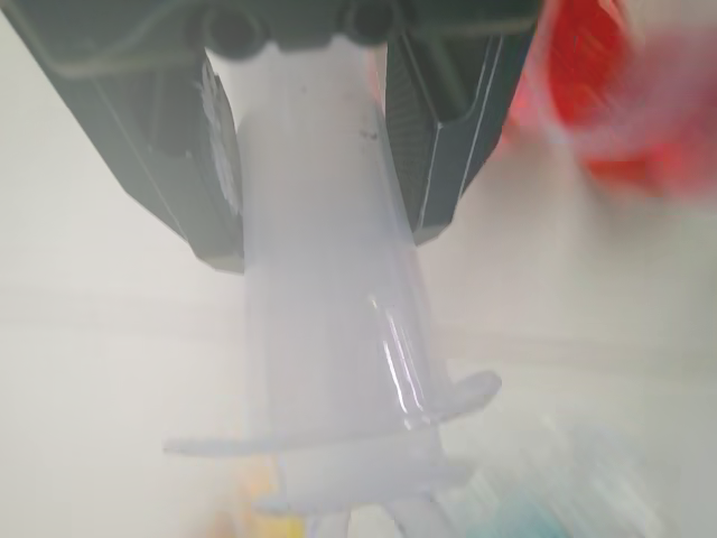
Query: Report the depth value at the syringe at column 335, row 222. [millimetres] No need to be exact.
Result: Roughly 75 mm
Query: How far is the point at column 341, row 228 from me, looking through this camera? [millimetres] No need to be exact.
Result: Roughly 75 mm
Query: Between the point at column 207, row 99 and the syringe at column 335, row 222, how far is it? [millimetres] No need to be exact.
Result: Roughly 27 mm
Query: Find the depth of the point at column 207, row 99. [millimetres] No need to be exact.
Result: Roughly 65 mm
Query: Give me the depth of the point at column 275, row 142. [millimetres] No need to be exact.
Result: Roughly 81 mm
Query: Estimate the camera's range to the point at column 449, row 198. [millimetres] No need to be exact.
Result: Roughly 69 mm
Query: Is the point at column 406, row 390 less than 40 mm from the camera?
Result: No
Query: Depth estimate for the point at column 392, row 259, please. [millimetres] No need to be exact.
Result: Roughly 77 mm
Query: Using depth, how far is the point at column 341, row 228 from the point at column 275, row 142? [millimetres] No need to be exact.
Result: Roughly 21 mm
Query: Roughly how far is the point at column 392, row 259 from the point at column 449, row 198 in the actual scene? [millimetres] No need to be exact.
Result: Roughly 15 mm
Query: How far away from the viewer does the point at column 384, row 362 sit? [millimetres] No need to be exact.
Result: Roughly 74 mm
